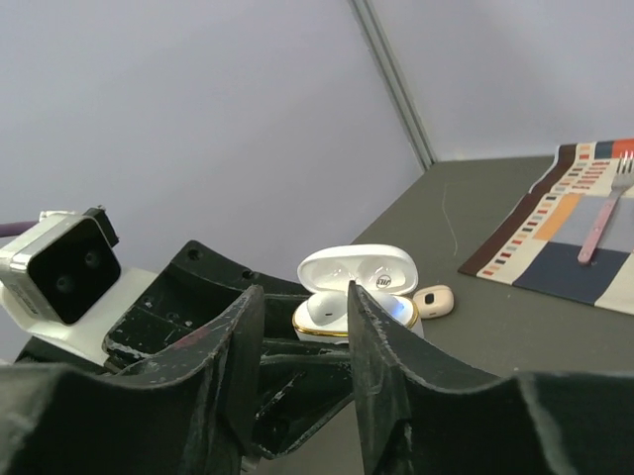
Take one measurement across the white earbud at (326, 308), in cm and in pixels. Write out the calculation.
Physical size ≈ 1.5 cm
Edges: (326, 291), (326, 324)
Apparent size = 324 − 291 = 33 px
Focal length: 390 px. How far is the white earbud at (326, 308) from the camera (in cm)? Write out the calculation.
Distance from the camera = focal length × physical size / apparent size = 390 × 1.5 / 33 = 17.7 cm
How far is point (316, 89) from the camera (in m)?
0.75
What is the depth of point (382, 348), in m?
0.09
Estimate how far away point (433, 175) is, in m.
0.84
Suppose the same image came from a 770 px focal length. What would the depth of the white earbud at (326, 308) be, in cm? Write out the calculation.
Distance from the camera = focal length × physical size / apparent size = 770 × 1.5 / 33 = 35.0 cm
